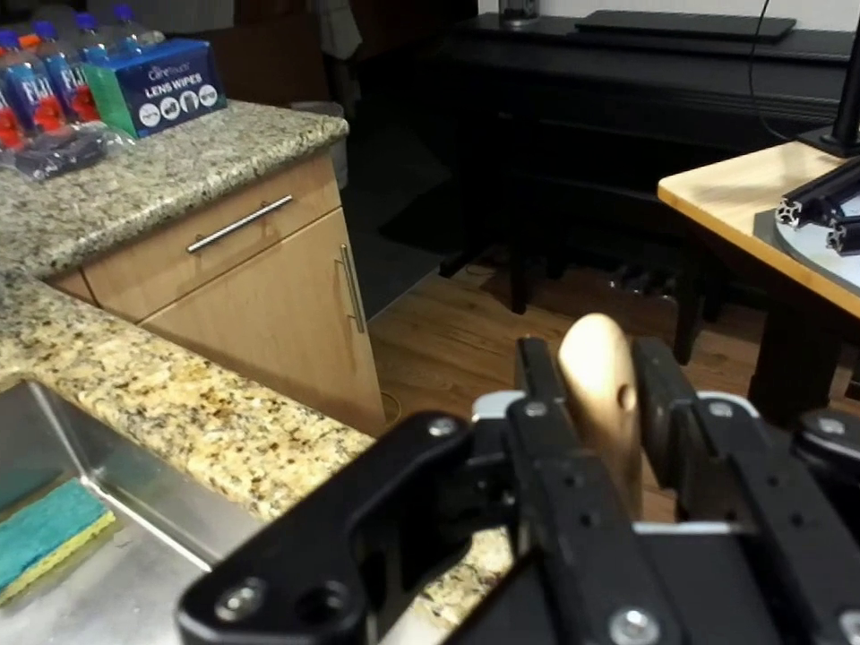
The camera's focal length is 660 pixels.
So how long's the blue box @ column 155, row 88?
Approximately 20.3cm.
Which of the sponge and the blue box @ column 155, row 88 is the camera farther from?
The blue box.
